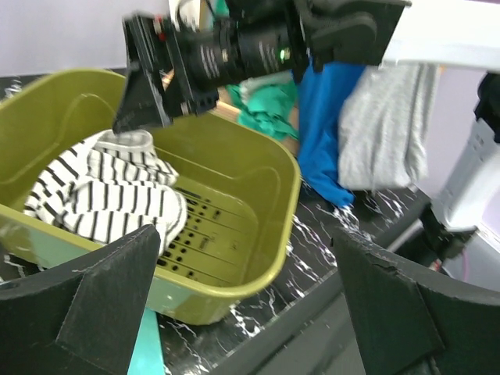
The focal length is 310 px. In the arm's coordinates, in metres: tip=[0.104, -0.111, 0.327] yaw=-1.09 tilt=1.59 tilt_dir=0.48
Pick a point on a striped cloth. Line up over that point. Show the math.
Striped cloth: pixel (106, 187)
Spot straight below the gripper: (173, 370)
Offset right in the picture ≈ -0.129 m
Offset up in the picture ≈ 0.180 m
Picture right, in the arm's axes = (cos(yaw), sin(yaw)) = (cos(-1.09), sin(-1.09)) = (0.462, -0.887)
Picture up, in the arm's axes = (-sin(yaw), cos(yaw)) = (0.887, 0.462)
Move = offset right × picture right + offset up × picture up = -0.129 × (0.462, -0.887) + 0.180 × (0.887, 0.462) = (0.100, 0.198) m
New position = tip + move = (0.104, -0.111) + (0.100, 0.198) = (0.204, 0.087) m
Distance to move = √(0.100² + 0.198²) = 0.222 m
Lined up to begin with (within 0.02 m)? 0.222 ≥ 0.02, so no
